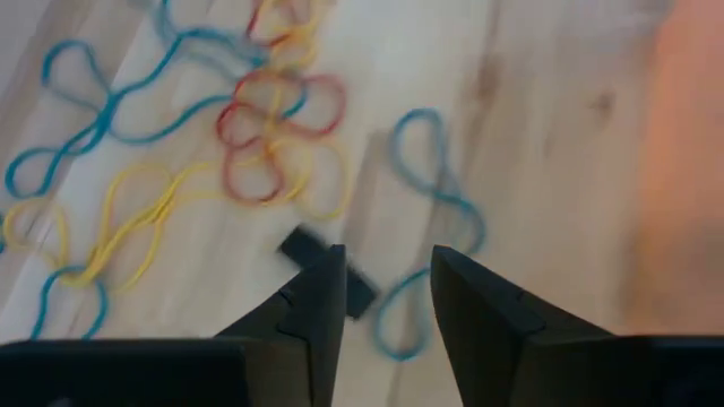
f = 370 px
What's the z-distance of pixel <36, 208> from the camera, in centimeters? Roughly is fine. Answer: Maybe 22 cm.
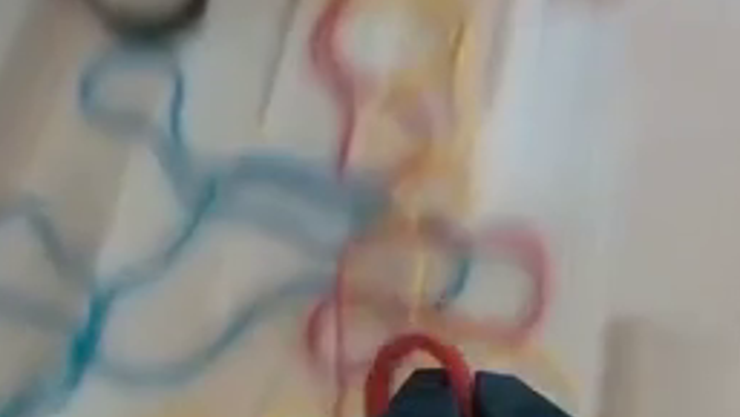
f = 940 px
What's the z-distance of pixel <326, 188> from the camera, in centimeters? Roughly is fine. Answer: Maybe 33 cm.
